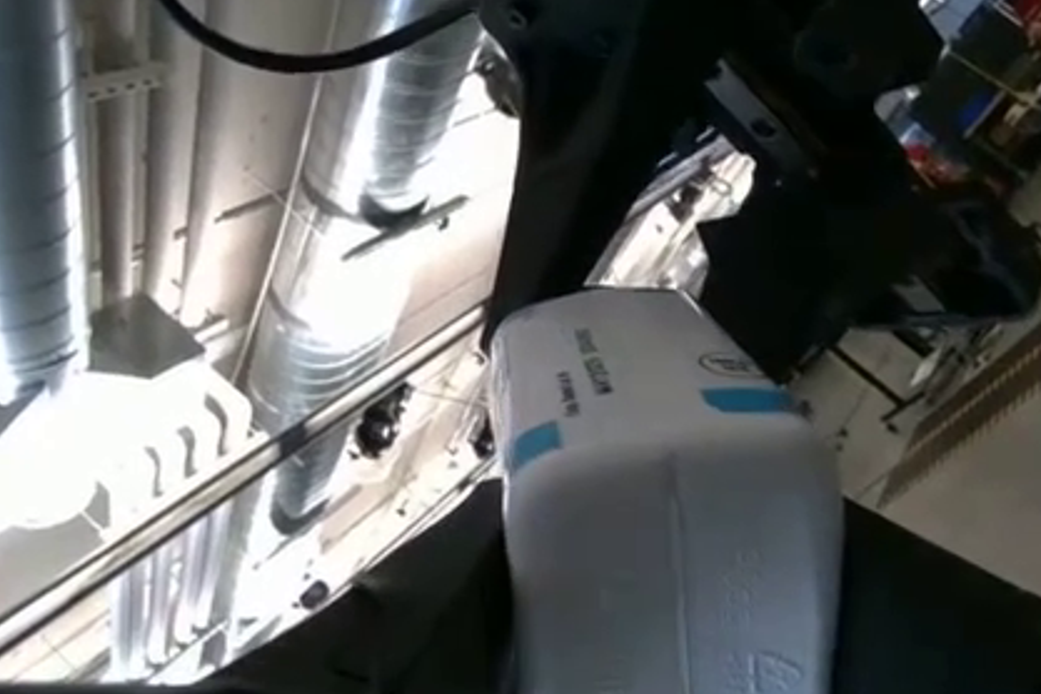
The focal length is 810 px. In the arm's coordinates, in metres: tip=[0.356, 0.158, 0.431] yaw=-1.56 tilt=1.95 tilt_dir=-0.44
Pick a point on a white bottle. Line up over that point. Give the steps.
White bottle: at (675, 503)
Spot straight below the gripper: (674, 527)
Gap right in the picture ≈ -0.001 m
Gap up in the picture ≈ -0.027 m (measured parallel to the ground, though from here the point appears above the landing spot)
Picture right, in the arm's axes = (cos(yaw), sin(yaw)) = (cos(-1.56), sin(-1.56)) = (0.011, -1.000)
Picture up, in the arm's axes = (-sin(yaw), cos(yaw)) = (1.000, 0.011)
Move = gap right · picture right + gap up · picture up = -0.001 · (0.011, -1.000) + (-0.027) · (1.000, 0.011) = (-0.027, 0.001) m
Goal = tip + move = (0.356, 0.158) + (-0.027, 0.001) = (0.329, 0.159) m
Distance to move = √((-0.027)² + 0.001²) = 0.027 m
Lined up before the move (within 0.02 m)? 0.027 ≥ 0.02, so no
